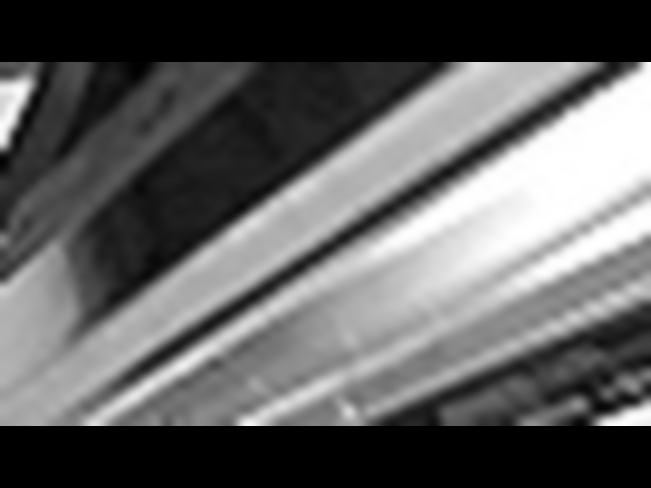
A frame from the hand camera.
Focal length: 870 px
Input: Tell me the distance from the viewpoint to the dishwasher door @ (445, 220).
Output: About 17.1 cm
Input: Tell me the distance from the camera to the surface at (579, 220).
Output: About 16.7 cm
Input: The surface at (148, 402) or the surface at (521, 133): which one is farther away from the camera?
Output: The surface at (148, 402)
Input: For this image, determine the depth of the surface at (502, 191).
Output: About 16.6 cm
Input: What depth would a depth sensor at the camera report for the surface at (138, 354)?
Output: About 21.0 cm
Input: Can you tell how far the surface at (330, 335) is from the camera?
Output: About 19.1 cm
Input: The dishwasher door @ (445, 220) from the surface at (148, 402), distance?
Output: About 9.1 cm
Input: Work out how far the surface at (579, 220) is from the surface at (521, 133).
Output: About 2.0 cm
